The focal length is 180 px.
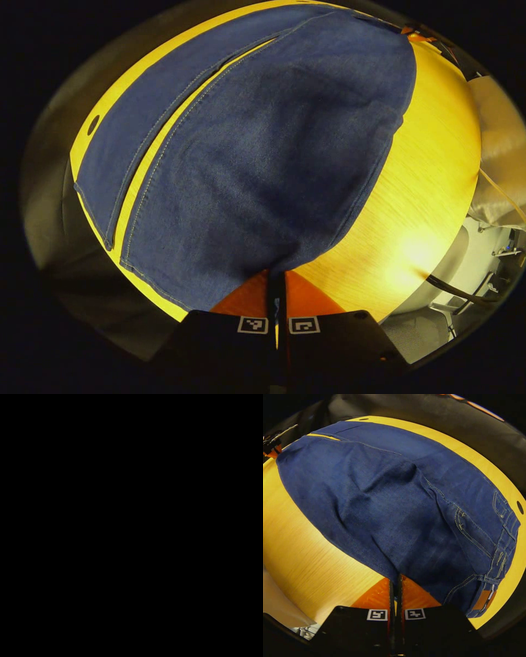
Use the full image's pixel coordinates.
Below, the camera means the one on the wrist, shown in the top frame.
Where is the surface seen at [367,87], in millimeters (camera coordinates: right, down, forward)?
(83, -105, 97)

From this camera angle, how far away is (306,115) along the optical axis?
11.0 centimetres

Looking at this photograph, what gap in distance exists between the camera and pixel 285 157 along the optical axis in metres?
0.11

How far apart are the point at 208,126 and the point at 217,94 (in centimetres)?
3.7

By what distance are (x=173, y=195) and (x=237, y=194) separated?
57 mm

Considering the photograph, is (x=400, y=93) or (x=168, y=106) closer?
(x=400, y=93)

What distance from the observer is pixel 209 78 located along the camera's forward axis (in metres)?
0.13

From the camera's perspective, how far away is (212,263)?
0.407ft

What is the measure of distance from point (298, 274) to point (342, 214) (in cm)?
5.9

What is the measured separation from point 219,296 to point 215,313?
0.226 ft

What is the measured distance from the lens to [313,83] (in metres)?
0.11

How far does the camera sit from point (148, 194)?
13.6 centimetres

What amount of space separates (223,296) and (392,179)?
0.17 metres

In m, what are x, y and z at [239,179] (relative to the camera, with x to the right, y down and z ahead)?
(-0.016, -0.013, 0.118)

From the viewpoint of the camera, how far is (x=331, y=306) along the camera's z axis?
67 mm

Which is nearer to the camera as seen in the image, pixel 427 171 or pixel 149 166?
pixel 427 171

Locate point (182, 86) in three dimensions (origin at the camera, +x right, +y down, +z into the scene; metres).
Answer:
(-0.087, -0.130, 0.132)

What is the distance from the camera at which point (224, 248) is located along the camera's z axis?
0.12 meters

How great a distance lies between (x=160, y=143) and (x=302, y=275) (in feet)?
0.59

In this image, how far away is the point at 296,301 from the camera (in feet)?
0.25
